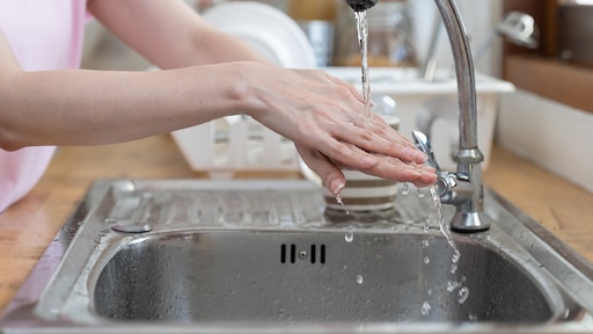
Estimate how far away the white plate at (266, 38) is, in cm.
189.2
